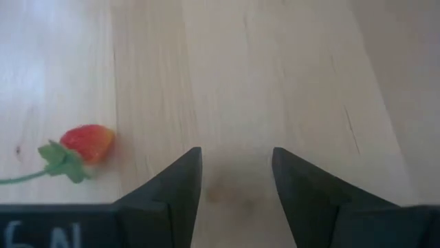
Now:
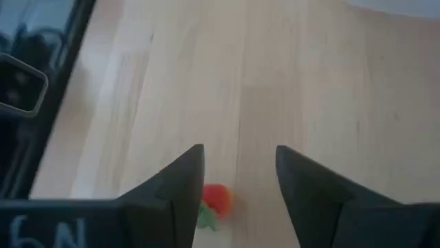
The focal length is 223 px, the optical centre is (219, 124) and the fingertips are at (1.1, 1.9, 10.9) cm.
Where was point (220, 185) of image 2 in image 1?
[96, 127]
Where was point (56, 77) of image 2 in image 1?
out of view
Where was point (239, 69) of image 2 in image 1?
out of view
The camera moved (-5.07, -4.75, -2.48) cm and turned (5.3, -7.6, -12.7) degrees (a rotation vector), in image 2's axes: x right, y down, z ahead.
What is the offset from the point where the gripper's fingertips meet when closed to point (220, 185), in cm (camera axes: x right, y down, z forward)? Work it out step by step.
Match in image 1: (96, 127)
Lens distortion: small
Corrected for the turn = (96, 127) rotated by (-5.3, 7.6, 12.7) degrees = (132, 124)
Disparity in x = 132 - 220 = -88 px
Pixels from centre = 132 - 219 = -87 px
Depth = (focal length * move right - pixels from centre * move ahead) / disparity = (223 * (-5.07) - (-87) * (-2.48)) / (-88) = (-1130.61 - 215.76) / (-88) = -1346.37 / (-88) = 15.3 cm
Right of the camera = (x - centre x) * depth / focal length = (220 - 219) * 15.3 / 223 = 0.1 cm
Down from the camera = (y - centre y) * depth / focal length = (185 - 124) * 15.3 / 223 = 4.2 cm
From the fingertips = (right, down, depth) - fingertips = (0.1, 4.2, 15.3) - (1.1, 1.9, 10.9) = (-1.0, 2.3, 4.4) cm
Would closing now pinch that exact spot? no
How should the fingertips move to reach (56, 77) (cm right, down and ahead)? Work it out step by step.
Match in image 1: out of view, so can't triangulate
Depth ~ 23.9 cm
Right of the camera ~ -17.7 cm
Down from the camera ~ -5.1 cm
From the fingertips = (right, down, depth) - fingertips = (-17.7, -5.1, 23.9) - (1.1, 1.9, 10.9) = (-18.8, -7.0, 13.0) cm
Would closing now pinch that exact spot? no
